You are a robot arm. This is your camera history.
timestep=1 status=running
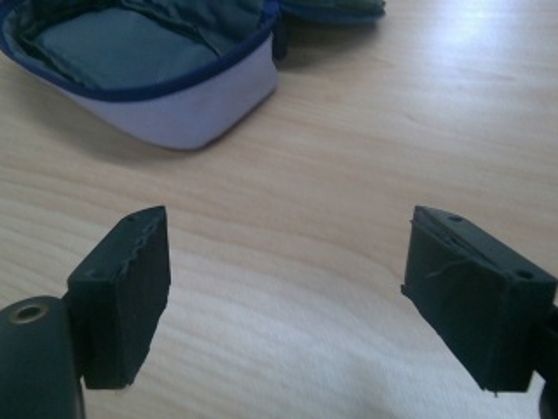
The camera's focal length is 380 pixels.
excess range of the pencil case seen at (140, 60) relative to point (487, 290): 7.9 in
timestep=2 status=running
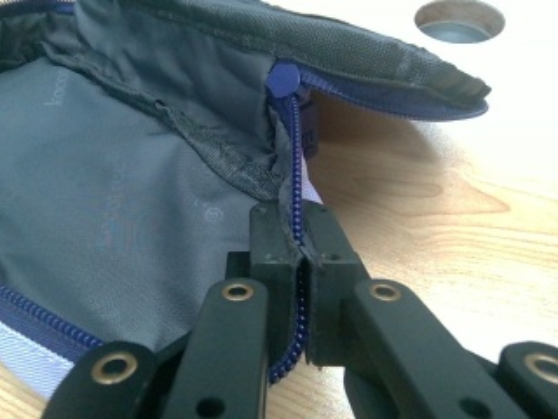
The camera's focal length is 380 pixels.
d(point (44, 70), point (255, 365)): 8.6 in
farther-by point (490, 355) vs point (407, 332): 2.6 in
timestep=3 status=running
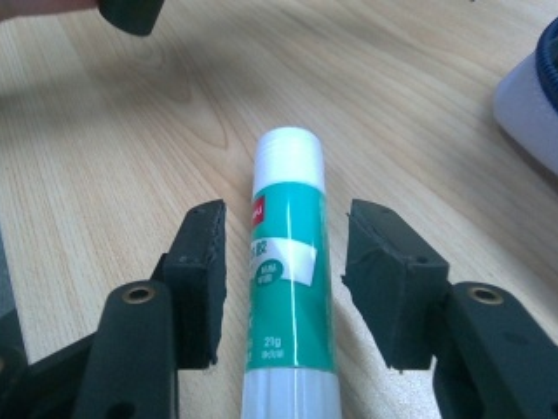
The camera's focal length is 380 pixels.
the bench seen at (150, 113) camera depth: 7.2 in
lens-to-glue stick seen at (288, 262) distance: 3.4 in
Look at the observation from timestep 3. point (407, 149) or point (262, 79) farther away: point (262, 79)
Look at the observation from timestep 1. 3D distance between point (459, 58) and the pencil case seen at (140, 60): 8.7 in
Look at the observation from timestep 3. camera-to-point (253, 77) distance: 7.6 in
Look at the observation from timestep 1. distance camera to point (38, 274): 6.8 in
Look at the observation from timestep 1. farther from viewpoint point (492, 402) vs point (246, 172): point (246, 172)
